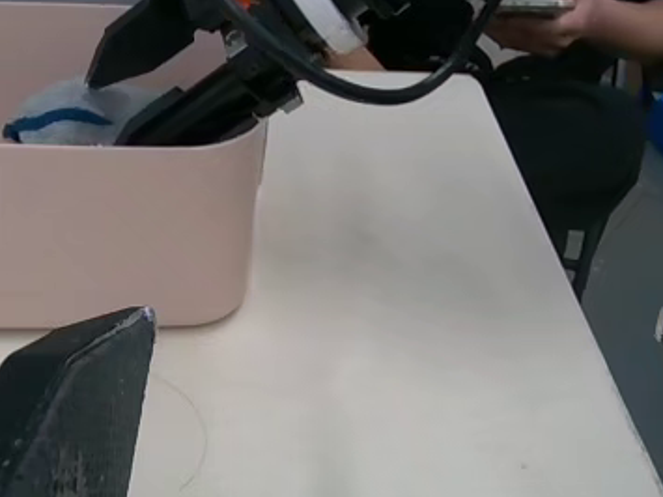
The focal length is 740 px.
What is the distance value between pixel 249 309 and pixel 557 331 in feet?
0.47

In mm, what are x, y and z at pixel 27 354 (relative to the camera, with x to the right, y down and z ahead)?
(-31, 11, 76)

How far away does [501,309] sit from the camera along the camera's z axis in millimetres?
350

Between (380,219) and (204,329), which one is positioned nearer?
(204,329)

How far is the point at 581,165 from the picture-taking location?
0.89m

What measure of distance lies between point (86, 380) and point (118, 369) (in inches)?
0.41

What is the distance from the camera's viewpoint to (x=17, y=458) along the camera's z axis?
61 mm

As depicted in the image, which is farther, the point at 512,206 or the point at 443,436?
the point at 512,206

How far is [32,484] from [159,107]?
0.831ft

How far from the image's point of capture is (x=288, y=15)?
0.866 feet

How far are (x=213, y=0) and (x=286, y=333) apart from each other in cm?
15.4

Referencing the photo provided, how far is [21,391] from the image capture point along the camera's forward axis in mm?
69

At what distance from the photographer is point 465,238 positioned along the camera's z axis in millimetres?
401

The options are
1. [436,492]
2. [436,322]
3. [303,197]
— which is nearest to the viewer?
[436,492]

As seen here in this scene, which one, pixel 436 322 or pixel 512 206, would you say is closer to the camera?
pixel 436 322

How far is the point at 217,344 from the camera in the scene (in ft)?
1.04

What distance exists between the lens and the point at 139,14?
0.31m

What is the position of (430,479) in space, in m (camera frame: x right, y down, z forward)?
(0.036, 0.083, 0.264)

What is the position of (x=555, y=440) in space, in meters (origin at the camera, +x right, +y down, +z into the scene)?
(0.087, 0.074, 0.283)

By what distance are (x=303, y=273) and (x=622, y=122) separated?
673 mm

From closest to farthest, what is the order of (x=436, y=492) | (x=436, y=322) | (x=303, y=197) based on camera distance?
(x=436, y=492) → (x=436, y=322) → (x=303, y=197)

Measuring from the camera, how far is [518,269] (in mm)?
379

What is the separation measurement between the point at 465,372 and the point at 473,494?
0.206 ft
